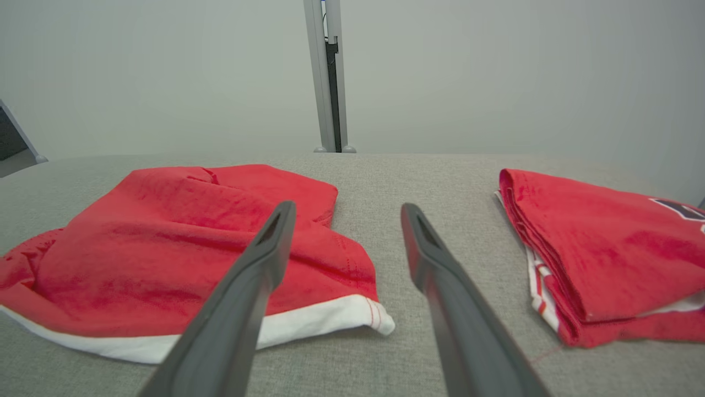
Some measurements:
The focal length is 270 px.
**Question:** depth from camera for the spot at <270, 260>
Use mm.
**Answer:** 80 millimeters

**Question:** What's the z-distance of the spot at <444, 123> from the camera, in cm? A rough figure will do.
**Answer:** 66 centimeters

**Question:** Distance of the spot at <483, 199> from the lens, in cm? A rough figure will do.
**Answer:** 28 centimeters

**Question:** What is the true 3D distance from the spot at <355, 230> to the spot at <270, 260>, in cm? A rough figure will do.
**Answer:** 17 centimeters

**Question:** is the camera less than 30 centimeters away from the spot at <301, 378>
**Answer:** yes

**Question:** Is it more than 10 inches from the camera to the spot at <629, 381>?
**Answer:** no

